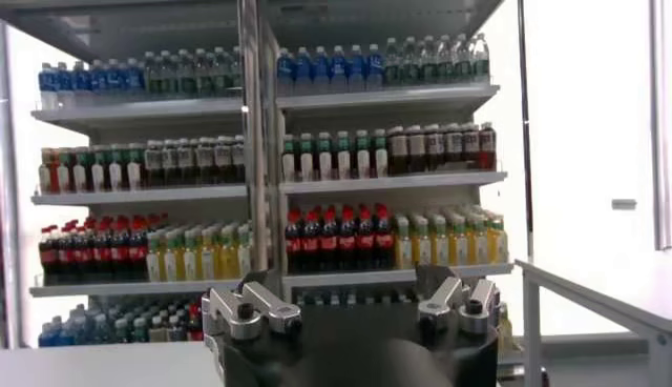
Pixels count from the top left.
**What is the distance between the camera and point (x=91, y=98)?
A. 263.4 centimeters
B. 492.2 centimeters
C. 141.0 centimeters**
C

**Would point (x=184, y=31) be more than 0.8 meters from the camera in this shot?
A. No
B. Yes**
B

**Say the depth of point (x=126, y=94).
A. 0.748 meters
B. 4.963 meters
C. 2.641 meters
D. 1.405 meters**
D

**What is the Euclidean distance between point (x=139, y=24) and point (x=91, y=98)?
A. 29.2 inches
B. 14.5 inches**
B

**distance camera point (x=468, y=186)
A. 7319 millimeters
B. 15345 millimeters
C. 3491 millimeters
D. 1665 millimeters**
D

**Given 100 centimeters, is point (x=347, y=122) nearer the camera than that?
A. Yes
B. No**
B

